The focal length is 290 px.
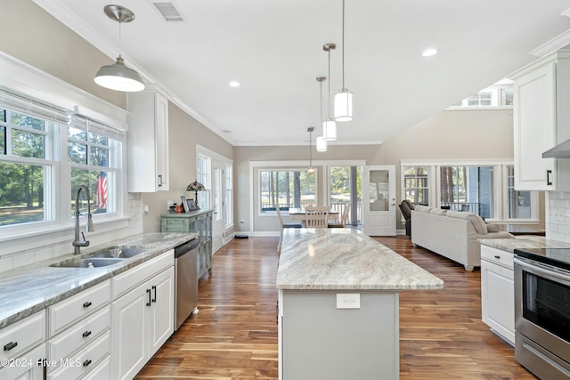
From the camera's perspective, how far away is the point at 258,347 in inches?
96.9

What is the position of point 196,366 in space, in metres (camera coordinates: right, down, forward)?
(-0.69, 1.37, 2.21)

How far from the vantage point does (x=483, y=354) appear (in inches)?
92.5

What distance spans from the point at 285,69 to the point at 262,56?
40cm

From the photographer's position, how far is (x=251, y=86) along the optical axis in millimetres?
3775

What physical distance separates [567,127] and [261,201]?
670 cm

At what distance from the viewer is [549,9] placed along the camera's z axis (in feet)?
7.18

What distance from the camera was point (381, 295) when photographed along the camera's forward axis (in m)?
1.53

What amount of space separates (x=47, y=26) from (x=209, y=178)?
4.00m

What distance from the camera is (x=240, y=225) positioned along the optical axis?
8219 millimetres

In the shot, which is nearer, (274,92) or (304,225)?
(274,92)

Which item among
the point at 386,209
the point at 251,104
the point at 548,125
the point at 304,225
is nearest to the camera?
the point at 548,125

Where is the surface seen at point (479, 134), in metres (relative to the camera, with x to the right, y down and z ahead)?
(5.65, -1.60, 8.28)

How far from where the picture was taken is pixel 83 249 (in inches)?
89.7

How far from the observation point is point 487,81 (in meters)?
3.62

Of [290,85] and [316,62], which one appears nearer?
[316,62]

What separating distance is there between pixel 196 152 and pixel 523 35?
15.0 feet

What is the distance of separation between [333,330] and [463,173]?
8703 mm

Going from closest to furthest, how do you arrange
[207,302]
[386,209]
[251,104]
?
[207,302]
[251,104]
[386,209]

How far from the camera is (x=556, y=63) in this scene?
2.26 metres

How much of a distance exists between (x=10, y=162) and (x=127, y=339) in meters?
1.37

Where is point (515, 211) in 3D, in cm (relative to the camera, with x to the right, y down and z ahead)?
(663, 62, 820)

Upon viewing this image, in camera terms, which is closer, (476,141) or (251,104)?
(251,104)
